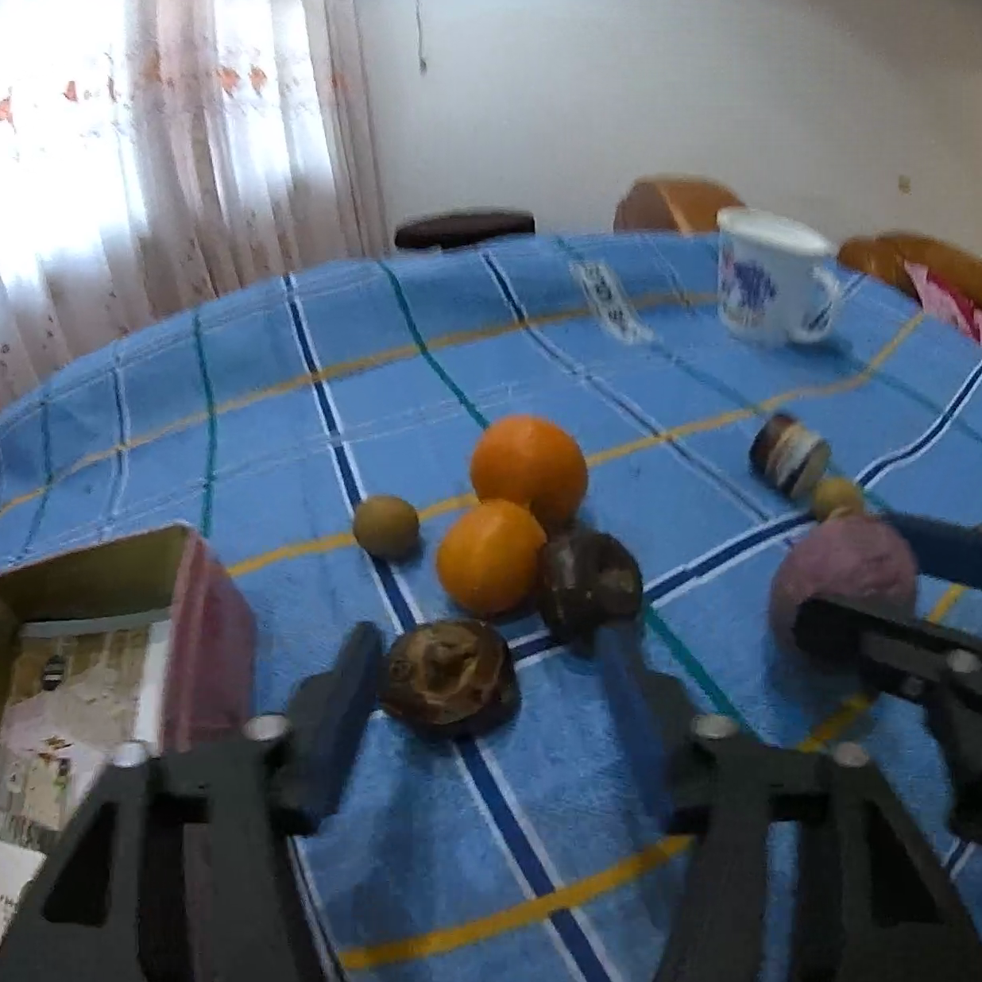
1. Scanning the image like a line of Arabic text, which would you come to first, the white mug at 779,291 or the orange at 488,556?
The white mug.
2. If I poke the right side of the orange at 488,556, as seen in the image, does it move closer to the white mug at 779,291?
No.
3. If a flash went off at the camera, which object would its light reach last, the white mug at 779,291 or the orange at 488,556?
The white mug.
